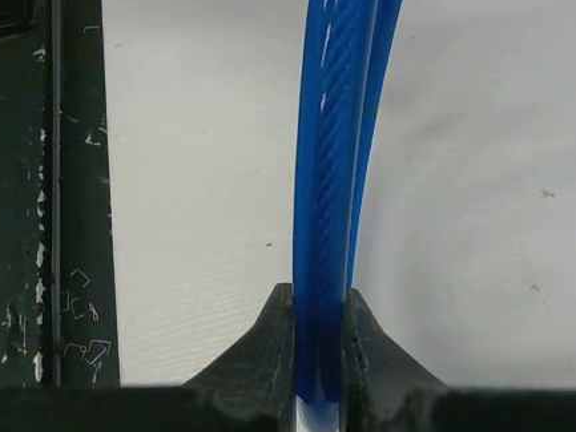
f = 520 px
- Less than 170 millimetres between the lens and the spot at pixel [236, 243]?
- no
- Quick one: depth of the spot at pixel [519, 142], in mm? Say it as you would aloud.
- three hundred twenty-four millimetres
- Camera-to-spot at pixel [531, 89] range, in mm? Say it as you would aloud.
- three hundred forty millimetres
